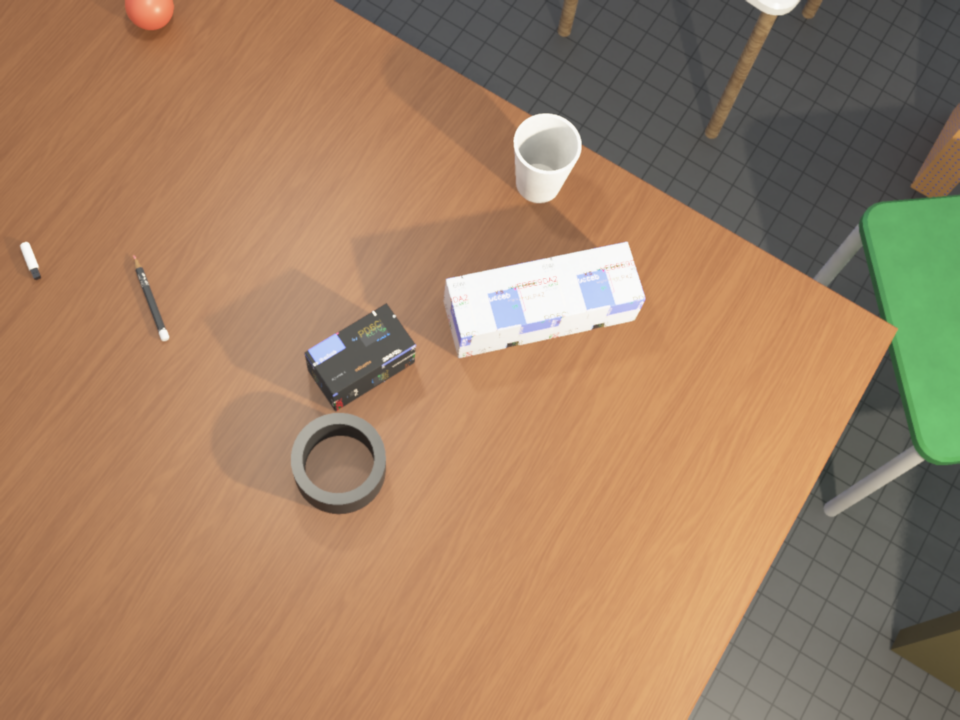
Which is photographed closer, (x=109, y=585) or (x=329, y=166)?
(x=109, y=585)

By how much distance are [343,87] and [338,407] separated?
1.352 ft

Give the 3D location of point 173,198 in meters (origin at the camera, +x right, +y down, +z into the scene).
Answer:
(-0.359, -0.189, 1.454)

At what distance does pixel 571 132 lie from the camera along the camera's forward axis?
1.419 m

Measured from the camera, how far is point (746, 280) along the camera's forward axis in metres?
1.471

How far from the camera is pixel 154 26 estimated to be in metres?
1.500

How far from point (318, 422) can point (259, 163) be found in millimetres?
347

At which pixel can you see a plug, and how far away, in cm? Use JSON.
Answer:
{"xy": [30, 260], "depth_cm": 140.5}

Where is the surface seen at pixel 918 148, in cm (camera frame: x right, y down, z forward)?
(91.5, -44.1, 259.1)

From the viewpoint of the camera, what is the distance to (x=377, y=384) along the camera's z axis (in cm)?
139.1

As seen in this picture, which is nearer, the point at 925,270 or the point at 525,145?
the point at 525,145

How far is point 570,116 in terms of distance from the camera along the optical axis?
2.559 meters

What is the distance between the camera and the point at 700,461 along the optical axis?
1.393m

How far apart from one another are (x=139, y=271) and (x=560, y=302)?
1.572 feet

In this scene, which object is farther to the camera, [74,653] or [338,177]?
[338,177]

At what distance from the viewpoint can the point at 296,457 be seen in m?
1.313

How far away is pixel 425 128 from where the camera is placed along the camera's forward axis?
1.508 metres

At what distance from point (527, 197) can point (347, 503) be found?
433mm
